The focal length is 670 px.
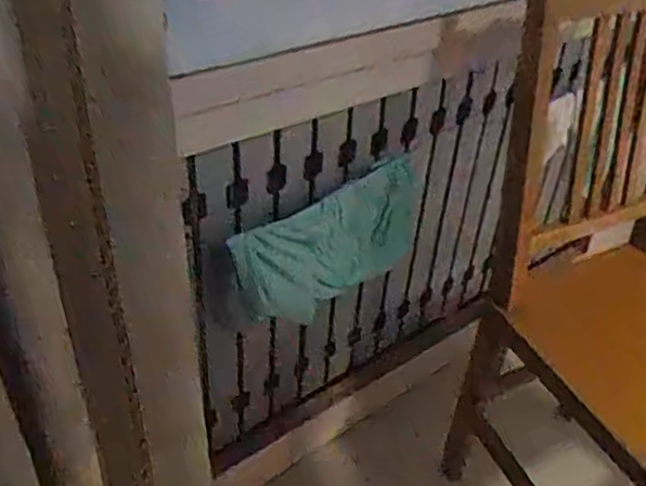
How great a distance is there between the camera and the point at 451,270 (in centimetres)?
127.7

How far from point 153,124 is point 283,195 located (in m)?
0.282

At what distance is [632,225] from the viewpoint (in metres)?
1.005

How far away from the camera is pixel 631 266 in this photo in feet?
3.419

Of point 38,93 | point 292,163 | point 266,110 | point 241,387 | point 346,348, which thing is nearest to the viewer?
point 38,93

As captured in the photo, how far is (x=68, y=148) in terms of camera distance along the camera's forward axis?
0.534 m

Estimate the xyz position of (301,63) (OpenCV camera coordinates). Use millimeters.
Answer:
(-24, -201, 749)

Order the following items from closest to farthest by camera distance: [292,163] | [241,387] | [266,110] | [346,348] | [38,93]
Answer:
[38,93] → [266,110] → [292,163] → [241,387] → [346,348]

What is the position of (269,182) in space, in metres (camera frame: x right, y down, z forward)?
(-0.069, -0.077, 0.859)

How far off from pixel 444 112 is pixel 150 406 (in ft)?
2.028

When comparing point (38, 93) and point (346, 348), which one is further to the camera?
point (346, 348)

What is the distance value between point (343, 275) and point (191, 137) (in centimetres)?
36.8

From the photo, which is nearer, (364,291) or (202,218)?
(202,218)

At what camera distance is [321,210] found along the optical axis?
90.7 cm

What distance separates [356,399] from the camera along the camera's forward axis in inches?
48.71

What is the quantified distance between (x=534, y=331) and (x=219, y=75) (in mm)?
604

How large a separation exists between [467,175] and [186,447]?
64.6cm

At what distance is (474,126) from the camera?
3.617ft

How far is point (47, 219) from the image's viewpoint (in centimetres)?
51.7

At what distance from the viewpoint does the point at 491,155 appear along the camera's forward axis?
1.174 m

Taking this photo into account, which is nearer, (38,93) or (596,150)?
(38,93)

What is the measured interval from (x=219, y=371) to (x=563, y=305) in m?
0.528

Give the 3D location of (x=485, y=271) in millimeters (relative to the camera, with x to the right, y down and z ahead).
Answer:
(323, 57, 1333)
